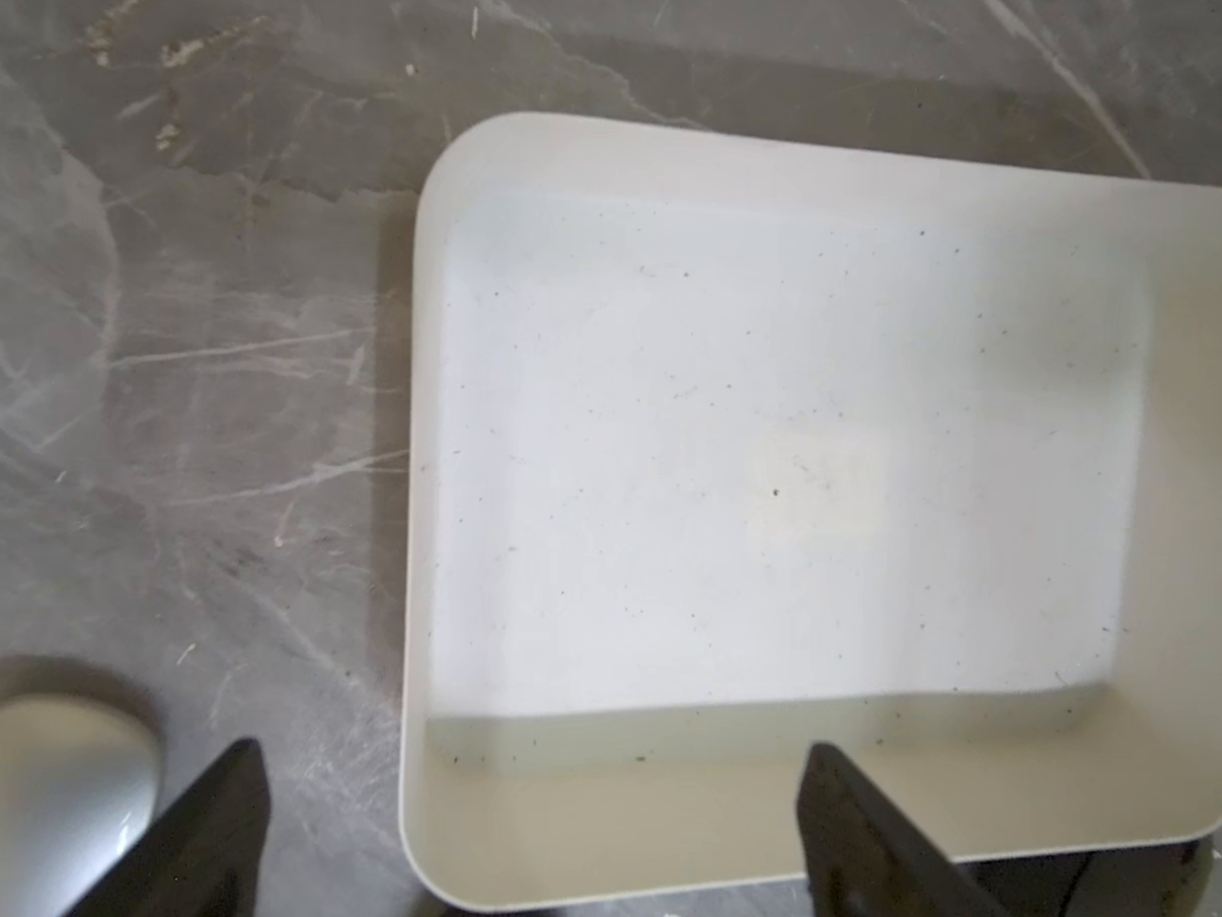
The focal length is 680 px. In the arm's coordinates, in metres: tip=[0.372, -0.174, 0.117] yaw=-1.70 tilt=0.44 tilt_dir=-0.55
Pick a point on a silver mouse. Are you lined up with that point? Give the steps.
Silver mouse: pixel (41, 796)
Spot straight below the gripper: (451, 556)
Error right in the image ≈ -0.113 m
Error up in the image ≈ -0.058 m
Image right, in the arm's axes = (cos(yaw), sin(yaw)) = (cos(-1.70), sin(-1.70)) = (-0.129, -0.992)
Image up, in the arm's axes = (-sin(yaw), cos(yaw)) = (0.992, -0.129)
Move = error right × image right + error up × image up = -0.113 × (-0.129, -0.992) + (-0.058) × (0.992, -0.129) = (-0.043, 0.120) m
Goal = tip + move = (0.372, -0.174) + (-0.043, 0.120) = (0.329, -0.054) m
Length of the move = √((-0.043)² + 0.120²) = 0.127 m
Lined up (within 0.02 m)? 0.127 ≥ 0.02, so no
